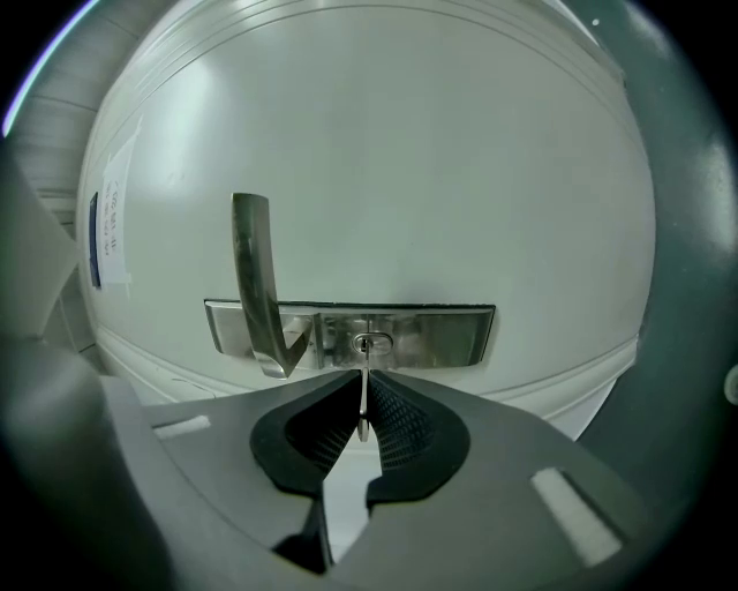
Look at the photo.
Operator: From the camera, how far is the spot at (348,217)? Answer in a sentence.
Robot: The spot at (348,217) sits about 0.136 metres away.
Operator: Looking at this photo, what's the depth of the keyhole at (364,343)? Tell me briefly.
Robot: Estimated at 0.158 metres.
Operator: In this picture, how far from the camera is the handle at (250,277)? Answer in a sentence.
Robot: Its depth is about 0.096 metres.
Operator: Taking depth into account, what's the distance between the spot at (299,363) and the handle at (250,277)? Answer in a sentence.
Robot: It comes to 0.103 metres.
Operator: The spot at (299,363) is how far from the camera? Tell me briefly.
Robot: Estimated at 0.160 metres.
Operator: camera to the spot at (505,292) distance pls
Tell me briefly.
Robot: Depth: 0.155 metres.
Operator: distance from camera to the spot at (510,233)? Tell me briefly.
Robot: About 0.140 metres from the camera.
